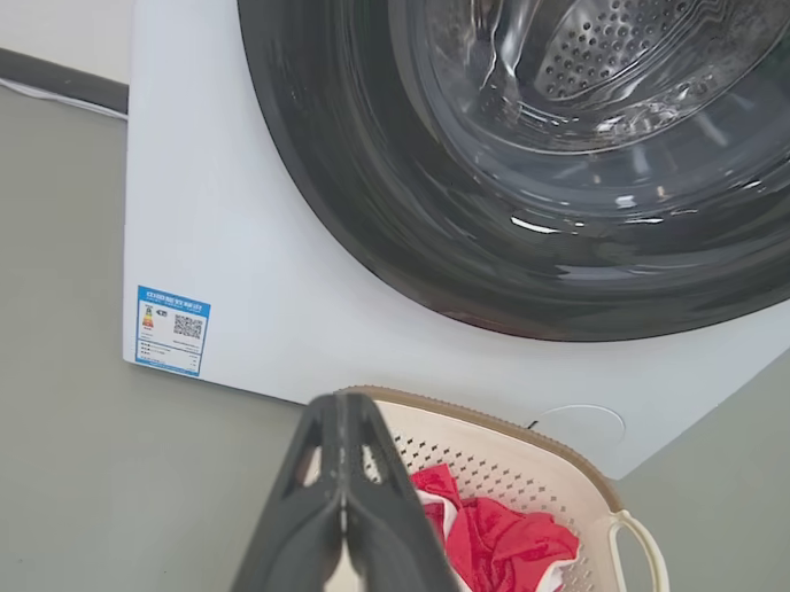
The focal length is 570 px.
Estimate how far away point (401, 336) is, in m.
0.558
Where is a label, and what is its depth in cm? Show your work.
Location: (170, 313)
Edge pixels: (137, 326), (205, 337)
Apparent span = √((205 - 137)² + (337 - 326)²) = 69 px
True span ≈ 7.2 cm
Depth = focal length · true span / apparent span = 570 · 7.2 / 69 = 59.5 cm
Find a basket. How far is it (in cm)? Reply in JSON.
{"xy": [512, 466], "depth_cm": 56.8}
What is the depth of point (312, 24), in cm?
34.5
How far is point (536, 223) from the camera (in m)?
0.451
